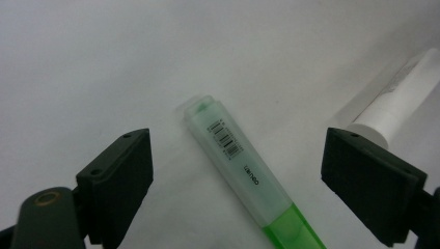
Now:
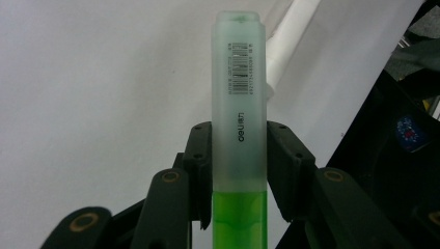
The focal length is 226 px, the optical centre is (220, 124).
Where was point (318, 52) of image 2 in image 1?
[432, 120]
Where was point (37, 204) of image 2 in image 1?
hidden
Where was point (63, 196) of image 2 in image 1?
hidden
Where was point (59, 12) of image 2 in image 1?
[190, 25]
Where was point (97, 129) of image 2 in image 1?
[190, 138]
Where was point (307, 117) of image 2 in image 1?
hidden
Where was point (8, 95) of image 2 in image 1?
[125, 85]
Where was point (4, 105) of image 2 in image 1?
[119, 92]
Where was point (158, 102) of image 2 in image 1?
[254, 128]
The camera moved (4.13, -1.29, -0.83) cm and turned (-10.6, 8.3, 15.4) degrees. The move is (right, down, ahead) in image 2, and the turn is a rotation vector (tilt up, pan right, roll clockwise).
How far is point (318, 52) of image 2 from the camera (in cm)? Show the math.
In image 1: (432, 120)
Lens distortion: small
Without the rotation = (432, 120) rotated by (10.6, -8.3, -15.4) degrees = (372, 32)
Disparity in x = 372 − 318 = 54 px
Pixels from centre = 372 − 220 = 152 px
Depth = (focal length × move right − pixels from centre × move ahead) ÷ disparity = (226 × 4.13 − 152 × (-0.83)) ÷ 54 = (933.38 − (-126.16)) ÷ 54 = 1059.54 ÷ 54 = 19.6 cm
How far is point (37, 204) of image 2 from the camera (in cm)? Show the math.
In image 1: hidden, so can't triangulate
Depth by eye ≈ 13.8 cm
